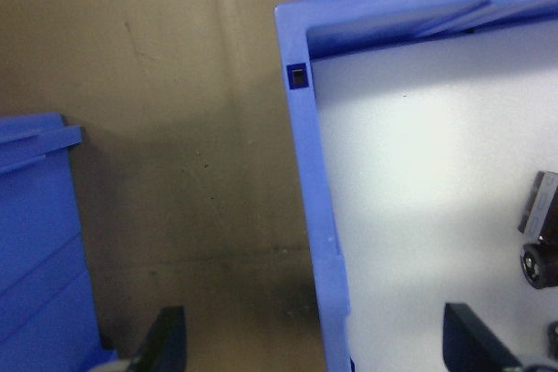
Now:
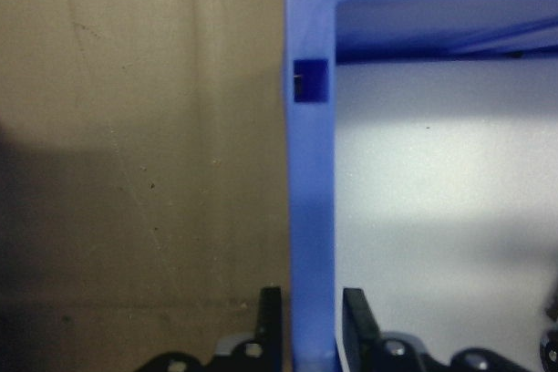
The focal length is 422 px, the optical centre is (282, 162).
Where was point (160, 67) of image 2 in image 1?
[201, 76]
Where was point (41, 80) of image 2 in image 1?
[117, 97]
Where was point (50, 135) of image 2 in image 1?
[128, 136]
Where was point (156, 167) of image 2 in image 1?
[206, 151]
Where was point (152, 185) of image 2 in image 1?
[206, 165]
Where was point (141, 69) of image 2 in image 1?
[188, 79]
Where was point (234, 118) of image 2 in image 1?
[260, 107]
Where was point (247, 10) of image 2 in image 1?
[260, 24]
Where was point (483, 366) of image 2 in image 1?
on the gripper
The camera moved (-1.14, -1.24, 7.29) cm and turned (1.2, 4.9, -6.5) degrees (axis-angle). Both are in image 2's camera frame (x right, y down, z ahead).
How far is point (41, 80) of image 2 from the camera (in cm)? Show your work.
In image 1: (117, 97)
Lens distortion: small
With the camera's turn undone = (117, 97) rotated by (-1.2, -4.9, 6.5) degrees = (83, 83)
Parallax in x = 83 - 41 = 42 px
Pixels from centre = 83 - 282 = -199 px
Depth = (focal length * move right - pixels from centre * move ahead) / parallax = (422 * (-1.14) - (-199) * 7.29) / 42 = (-481.08 - (-1450.71)) / 42 = 969.63 / 42 = 23.1 cm
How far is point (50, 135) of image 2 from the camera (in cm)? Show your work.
In image 1: (128, 136)
Lens distortion: small
With the camera's turn undone = (128, 136) rotated by (-1.2, -4.9, 6.5) degrees = (90, 124)
Parallax in x = 90 - 50 = 40 px
Pixels from centre = 90 - 282 = -192 px
Depth = (focal length * move right - pixels from centre * move ahead) / parallax = (422 * (-1.14) - (-192) * 7.29) / 40 = (-481.08 - (-1399.68)) / 40 = 918.6 / 40 = 23.0 cm
